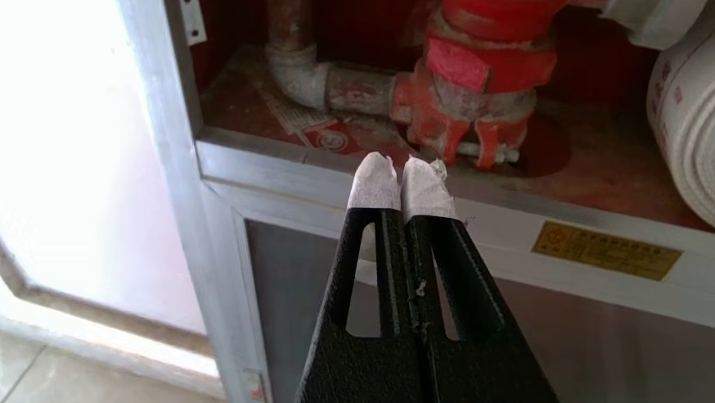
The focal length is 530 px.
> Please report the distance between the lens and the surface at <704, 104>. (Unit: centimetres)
around 32.7 cm
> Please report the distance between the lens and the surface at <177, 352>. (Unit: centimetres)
around 117.5 cm
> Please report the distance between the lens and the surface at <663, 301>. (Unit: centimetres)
around 39.3 cm
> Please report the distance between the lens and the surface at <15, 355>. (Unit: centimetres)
around 131.0 cm
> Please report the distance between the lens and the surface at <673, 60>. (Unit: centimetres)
around 36.7 cm
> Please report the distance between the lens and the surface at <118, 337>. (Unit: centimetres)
around 120.8 cm
